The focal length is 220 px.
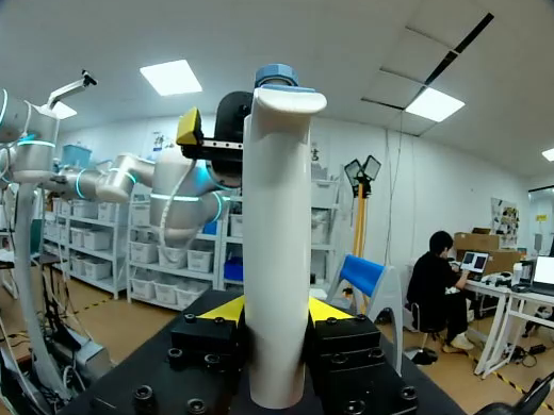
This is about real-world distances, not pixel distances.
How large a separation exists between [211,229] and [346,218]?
1.614 metres

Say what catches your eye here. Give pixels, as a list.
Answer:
- pipette (275, 256)

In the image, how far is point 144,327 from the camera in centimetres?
167.8

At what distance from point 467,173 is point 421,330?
2.958 meters

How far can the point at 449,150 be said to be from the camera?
2.836 m

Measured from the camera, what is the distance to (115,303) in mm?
1968

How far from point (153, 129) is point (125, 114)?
65.3 cm

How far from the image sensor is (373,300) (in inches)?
14.19

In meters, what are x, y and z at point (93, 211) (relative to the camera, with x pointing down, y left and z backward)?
(0.022, 2.652, -2.449)

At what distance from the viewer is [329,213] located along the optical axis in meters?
2.604

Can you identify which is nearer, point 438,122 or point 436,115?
point 436,115

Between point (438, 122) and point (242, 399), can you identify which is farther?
point (438, 122)

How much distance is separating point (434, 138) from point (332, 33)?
246.6cm

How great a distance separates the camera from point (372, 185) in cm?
276.5

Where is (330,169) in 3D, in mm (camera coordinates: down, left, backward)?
(-487, -686, -2799)

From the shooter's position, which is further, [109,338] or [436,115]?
[436,115]

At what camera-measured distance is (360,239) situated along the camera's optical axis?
212.9 centimetres

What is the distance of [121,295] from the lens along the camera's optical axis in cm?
227.1
